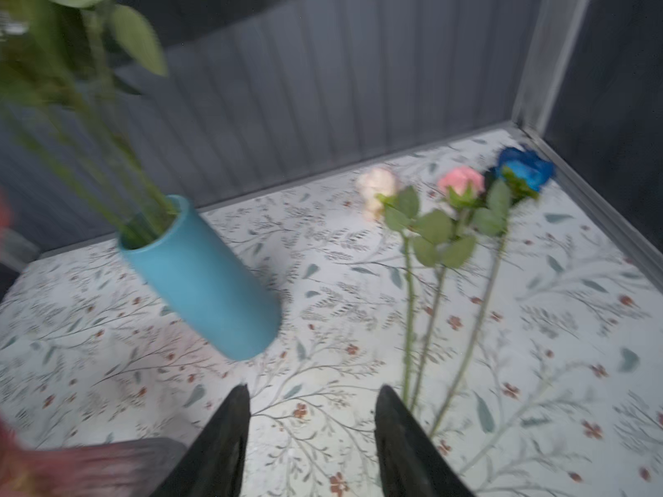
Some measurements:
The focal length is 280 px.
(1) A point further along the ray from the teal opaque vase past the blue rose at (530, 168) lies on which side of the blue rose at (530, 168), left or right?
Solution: right
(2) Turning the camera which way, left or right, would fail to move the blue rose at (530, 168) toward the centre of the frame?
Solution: left
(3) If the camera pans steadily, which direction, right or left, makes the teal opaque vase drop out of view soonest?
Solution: right
